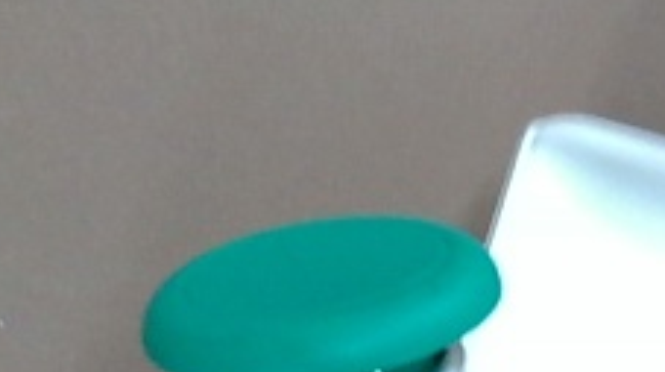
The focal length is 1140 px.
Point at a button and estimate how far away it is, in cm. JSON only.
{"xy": [326, 332], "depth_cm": 12.1}
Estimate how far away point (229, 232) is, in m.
0.367
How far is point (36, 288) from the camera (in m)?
0.362
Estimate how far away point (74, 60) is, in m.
0.350
